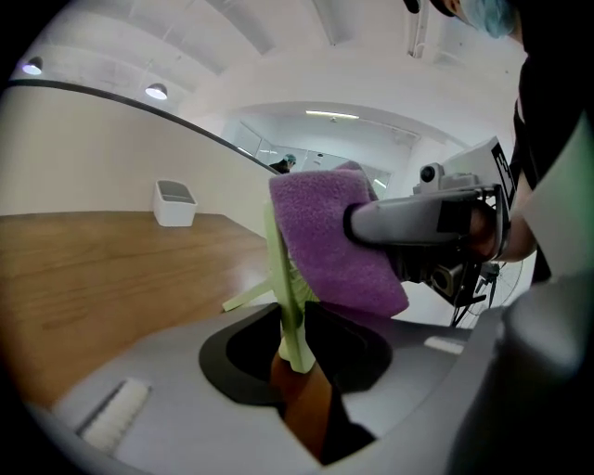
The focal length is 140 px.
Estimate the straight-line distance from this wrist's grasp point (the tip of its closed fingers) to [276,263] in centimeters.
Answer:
3.8

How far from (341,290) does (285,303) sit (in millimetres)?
49

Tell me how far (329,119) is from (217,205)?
12.509 feet

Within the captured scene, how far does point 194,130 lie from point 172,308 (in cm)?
46.0

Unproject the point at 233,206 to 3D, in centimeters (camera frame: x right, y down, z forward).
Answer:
(-25.9, -12.5, 56.7)

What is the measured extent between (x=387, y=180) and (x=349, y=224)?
378.1 centimetres

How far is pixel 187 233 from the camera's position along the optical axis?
0.912 feet

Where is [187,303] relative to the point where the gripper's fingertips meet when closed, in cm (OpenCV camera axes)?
(-13.1, 2.6, 1.9)

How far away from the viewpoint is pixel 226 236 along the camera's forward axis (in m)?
0.35

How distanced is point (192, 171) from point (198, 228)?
0.642ft

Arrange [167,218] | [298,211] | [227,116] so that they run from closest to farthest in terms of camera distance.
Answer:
[298,211], [167,218], [227,116]

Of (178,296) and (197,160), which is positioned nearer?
(178,296)

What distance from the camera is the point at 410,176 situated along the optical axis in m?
2.20

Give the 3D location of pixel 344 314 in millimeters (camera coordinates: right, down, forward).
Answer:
(31, 47, 75)

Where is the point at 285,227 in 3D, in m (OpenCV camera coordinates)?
(-0.005, -0.004, 0.081)

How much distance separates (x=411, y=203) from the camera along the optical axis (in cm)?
6.3

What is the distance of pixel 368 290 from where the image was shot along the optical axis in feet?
0.25

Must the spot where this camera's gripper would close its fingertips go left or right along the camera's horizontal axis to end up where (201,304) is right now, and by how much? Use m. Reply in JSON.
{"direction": "left", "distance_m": 0.116}

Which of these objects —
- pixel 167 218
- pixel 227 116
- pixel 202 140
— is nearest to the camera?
pixel 167 218

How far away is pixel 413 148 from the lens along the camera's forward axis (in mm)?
2270

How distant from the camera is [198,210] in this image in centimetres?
42.7

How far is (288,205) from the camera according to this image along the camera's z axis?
0.252 feet

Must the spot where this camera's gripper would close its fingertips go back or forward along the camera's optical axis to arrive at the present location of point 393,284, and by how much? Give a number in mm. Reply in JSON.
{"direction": "back", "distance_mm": 34}

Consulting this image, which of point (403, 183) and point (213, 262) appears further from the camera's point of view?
point (403, 183)

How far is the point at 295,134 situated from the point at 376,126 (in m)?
2.04

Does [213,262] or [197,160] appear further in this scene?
[197,160]

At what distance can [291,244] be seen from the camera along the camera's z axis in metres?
0.08
